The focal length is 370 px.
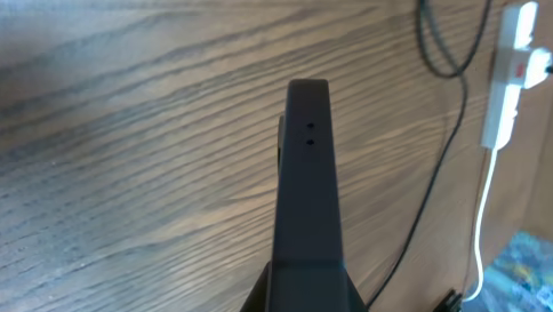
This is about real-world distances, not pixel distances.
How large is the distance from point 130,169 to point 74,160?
0.027 m

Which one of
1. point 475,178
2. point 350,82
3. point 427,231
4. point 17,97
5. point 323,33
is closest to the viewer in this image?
point 17,97

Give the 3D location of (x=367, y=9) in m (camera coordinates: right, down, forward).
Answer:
(0.073, -0.118, 0.291)

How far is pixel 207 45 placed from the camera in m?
0.215

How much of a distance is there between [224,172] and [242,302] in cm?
11.4

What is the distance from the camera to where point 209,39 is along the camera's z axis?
0.214 m

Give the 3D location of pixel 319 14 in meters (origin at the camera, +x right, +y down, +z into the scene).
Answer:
(0.031, -0.101, 0.260)

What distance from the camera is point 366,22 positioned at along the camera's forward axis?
29.4 cm

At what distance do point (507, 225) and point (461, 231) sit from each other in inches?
11.70

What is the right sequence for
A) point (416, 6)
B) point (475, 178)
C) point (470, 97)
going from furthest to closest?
1. point (475, 178)
2. point (470, 97)
3. point (416, 6)

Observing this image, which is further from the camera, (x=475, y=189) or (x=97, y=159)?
(x=475, y=189)

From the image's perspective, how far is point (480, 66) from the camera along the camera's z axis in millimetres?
463

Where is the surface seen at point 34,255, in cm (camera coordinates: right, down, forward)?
(-11.5, 4.8, 19.0)

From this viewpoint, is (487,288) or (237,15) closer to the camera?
(237,15)

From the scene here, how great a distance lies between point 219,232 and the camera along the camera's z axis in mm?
260

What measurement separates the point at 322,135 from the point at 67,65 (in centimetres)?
13.9

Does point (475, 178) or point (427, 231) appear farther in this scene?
point (475, 178)

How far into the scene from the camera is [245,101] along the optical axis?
24.2 cm

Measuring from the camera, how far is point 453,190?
1.696ft

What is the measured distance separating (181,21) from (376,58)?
0.180 m

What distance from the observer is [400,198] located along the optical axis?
417 millimetres

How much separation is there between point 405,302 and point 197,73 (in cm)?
45.6

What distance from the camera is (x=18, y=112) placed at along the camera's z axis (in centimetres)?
16.9
